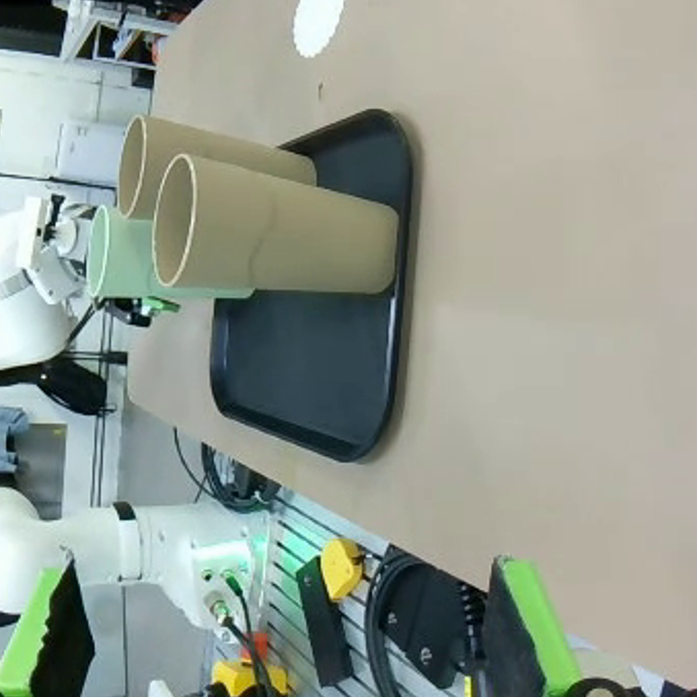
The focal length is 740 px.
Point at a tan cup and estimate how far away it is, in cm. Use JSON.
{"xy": [233, 229], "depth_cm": 44.4}
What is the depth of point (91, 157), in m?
4.142
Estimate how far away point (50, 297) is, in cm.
81.2
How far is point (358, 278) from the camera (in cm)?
50.6
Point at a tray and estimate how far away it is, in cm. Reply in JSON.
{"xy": [305, 362], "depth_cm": 63.3}
